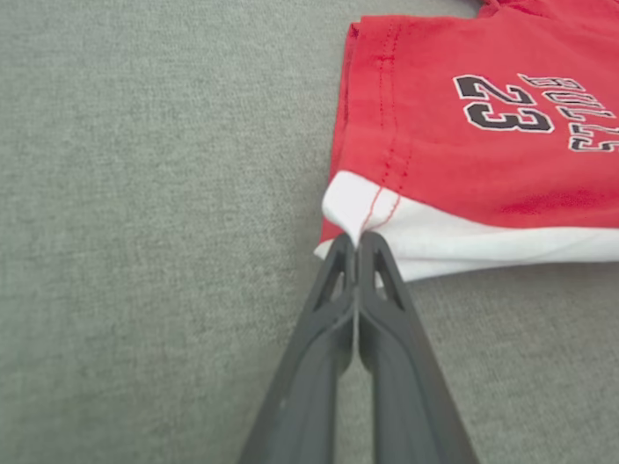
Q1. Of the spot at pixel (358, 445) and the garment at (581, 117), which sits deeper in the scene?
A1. the garment at (581, 117)

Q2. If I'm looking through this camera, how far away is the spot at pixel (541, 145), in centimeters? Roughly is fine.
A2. roughly 14 cm

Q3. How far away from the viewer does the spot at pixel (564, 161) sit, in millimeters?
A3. roughly 141 mm

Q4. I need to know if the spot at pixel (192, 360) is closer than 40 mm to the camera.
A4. no

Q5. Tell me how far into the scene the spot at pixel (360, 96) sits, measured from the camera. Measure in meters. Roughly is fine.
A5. roughly 0.16 m

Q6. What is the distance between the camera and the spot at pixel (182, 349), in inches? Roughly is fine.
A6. roughly 4 in

